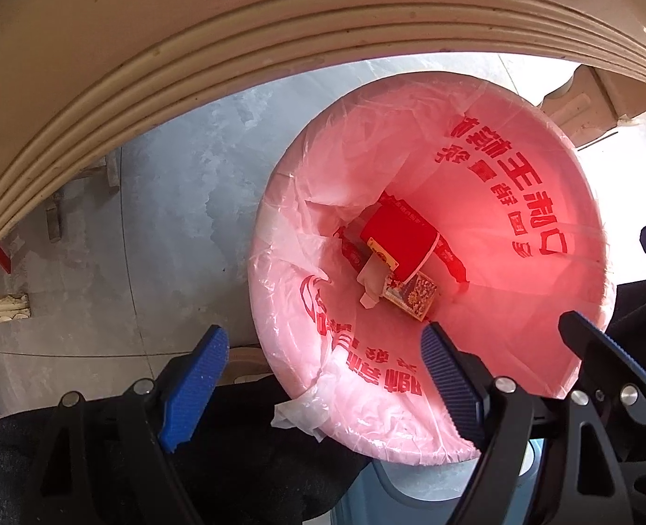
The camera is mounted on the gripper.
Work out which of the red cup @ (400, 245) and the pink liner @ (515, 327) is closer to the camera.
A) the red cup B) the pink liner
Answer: B)
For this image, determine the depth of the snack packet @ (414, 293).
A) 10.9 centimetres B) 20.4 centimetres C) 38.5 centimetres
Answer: C)
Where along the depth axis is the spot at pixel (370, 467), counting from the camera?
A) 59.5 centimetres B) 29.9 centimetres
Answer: B)
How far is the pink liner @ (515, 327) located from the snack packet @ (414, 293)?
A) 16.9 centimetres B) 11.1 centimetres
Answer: A)
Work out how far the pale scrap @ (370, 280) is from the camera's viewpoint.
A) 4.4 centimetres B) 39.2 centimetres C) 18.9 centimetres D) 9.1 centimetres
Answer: B)
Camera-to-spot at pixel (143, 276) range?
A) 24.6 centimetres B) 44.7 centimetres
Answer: B)
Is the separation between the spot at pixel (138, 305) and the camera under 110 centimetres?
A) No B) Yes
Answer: B)
